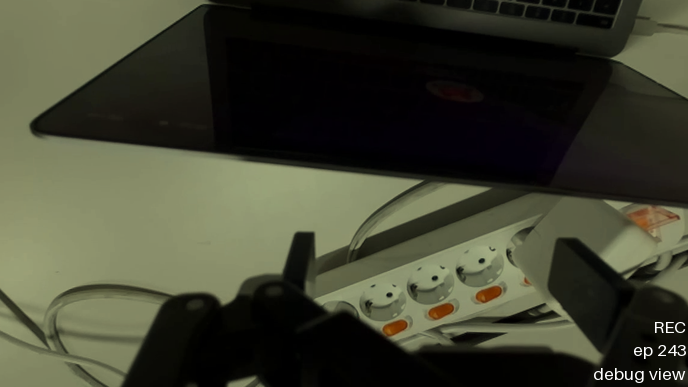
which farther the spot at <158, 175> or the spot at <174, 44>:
the spot at <158, 175>
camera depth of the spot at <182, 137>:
5.5 in
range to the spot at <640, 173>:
6.4 in
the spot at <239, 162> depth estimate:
14.2 in
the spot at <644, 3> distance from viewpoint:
12.5 in
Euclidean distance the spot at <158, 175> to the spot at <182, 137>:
9.6 in
